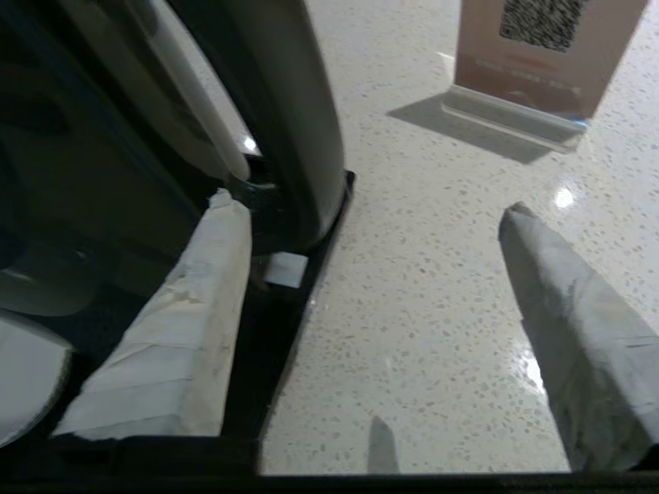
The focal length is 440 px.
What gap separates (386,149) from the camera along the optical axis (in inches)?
12.43

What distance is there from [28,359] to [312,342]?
0.584ft

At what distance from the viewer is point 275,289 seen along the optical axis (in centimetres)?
25.6

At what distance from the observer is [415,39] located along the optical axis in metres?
0.37

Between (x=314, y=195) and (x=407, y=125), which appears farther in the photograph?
(x=407, y=125)

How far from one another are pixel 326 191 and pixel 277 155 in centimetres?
2.3

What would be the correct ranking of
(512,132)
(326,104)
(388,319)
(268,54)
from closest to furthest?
(268,54) → (326,104) → (388,319) → (512,132)

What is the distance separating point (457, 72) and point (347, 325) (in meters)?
0.20

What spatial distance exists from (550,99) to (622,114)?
51 mm

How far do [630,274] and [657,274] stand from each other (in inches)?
0.54

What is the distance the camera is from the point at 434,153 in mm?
307

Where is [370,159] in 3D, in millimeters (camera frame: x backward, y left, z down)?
(-314, -30, -62)

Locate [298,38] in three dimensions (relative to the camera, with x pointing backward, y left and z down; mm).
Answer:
(-98, 7, -46)

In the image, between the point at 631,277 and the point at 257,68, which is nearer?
the point at 257,68

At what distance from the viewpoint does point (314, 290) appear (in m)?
0.26

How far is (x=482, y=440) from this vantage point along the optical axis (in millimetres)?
214

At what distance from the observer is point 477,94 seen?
1.055 feet

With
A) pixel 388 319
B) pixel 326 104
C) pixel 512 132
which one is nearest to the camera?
pixel 326 104

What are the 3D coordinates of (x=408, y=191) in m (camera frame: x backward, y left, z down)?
(-0.295, -0.054, -0.037)

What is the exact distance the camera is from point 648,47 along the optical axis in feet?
1.03

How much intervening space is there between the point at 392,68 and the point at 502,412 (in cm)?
26.8

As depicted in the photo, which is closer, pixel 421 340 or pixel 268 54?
pixel 268 54

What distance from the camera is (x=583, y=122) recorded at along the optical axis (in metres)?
0.29
